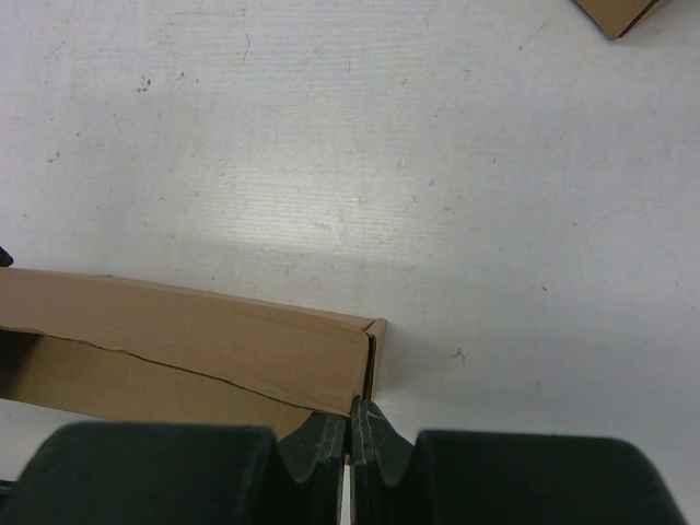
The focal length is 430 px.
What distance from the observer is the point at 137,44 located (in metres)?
0.286

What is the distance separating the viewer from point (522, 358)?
0.794ft

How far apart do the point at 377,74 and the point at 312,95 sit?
4.2 centimetres

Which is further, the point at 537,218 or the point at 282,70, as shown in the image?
the point at 282,70

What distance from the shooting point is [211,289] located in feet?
0.877

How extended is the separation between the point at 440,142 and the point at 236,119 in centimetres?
12.8

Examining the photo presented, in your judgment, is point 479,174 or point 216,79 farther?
point 216,79

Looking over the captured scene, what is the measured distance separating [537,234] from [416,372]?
4.15 inches

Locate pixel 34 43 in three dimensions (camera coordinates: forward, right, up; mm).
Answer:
(296, -218, 151)

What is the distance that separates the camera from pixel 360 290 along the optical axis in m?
0.256

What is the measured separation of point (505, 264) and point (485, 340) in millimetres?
45

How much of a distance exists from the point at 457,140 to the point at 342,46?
0.093 metres

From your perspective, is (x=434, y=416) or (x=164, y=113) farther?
(x=164, y=113)

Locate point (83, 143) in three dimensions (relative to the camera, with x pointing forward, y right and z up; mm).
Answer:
(286, -177, 79)

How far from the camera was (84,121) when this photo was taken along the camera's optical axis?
287 mm

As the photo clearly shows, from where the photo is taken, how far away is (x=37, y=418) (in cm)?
27.8

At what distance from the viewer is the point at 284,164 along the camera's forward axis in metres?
0.267

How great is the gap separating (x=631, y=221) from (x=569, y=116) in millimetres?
69

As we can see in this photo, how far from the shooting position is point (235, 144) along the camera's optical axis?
272mm

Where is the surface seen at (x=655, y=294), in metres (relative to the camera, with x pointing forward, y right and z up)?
(0.235, 0.170, -0.019)

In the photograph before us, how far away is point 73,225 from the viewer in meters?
0.283
